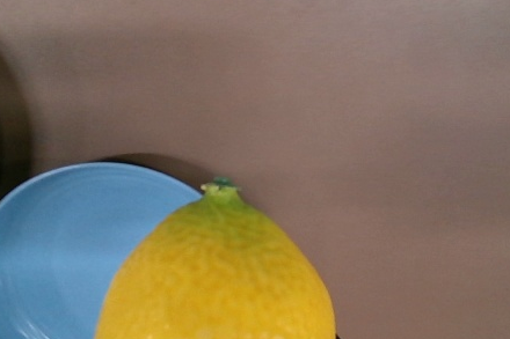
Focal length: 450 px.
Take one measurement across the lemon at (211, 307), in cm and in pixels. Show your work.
Physical span ≈ 5.3 cm
Endpoints: (102, 307), (332, 307)
Apparent span = 332 − 102 = 230 px
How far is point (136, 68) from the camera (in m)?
0.289
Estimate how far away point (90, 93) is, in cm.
29.4
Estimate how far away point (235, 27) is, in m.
0.283
